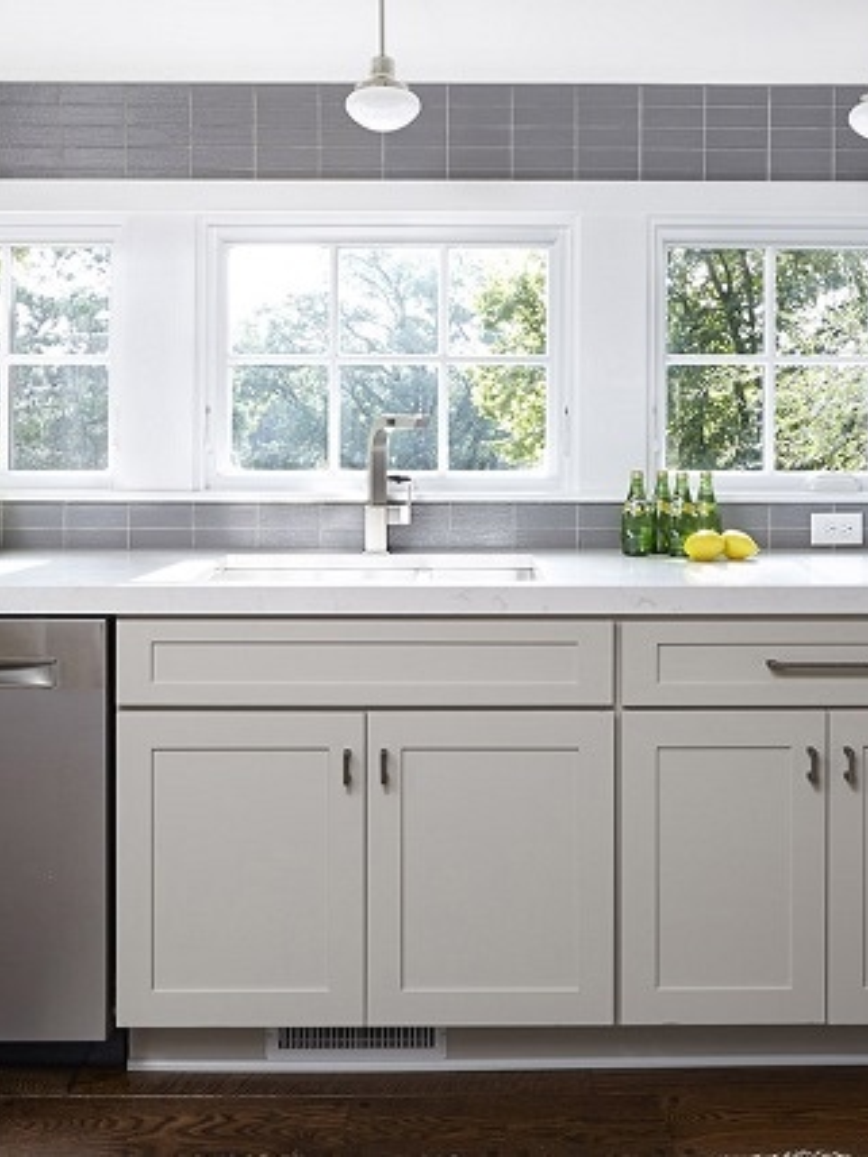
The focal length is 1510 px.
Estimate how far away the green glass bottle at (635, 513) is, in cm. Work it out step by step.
Opposite edges: (637, 470), (637, 557)
Actual size ≈ 19.0 cm
Size in pixels = 557 - 470 = 87 px
Distance = focal length · actual size / size in pixels = 1510 · 19.0 / 87 = 329.8 cm
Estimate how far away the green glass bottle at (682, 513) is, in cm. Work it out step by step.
Opposite edges: (682, 470), (682, 556)
Actual size ≈ 18.6 cm
Size in pixels = 556 - 470 = 86 px
Distance = focal length · actual size / size in pixels = 1510 · 18.6 / 86 = 326.6 cm
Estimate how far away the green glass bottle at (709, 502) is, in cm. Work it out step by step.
Opposite edges: (709, 471), (707, 530)
Actual size ≈ 12.9 cm
Size in pixels = √((709 - 707)² + (530 - 471)²) = 59 px
Distance = focal length · actual size / size in pixels = 1510 · 12.9 / 59 = 330.2 cm
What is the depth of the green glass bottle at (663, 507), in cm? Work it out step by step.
Opposite edges: (663, 469), (662, 554)
Actual size ≈ 18.7 cm
Size in pixels = √((663 - 662)² + (554 - 469)²) = 85 px
Distance = focal length · actual size / size in pixels = 1510 · 18.7 / 85 = 332.2 cm
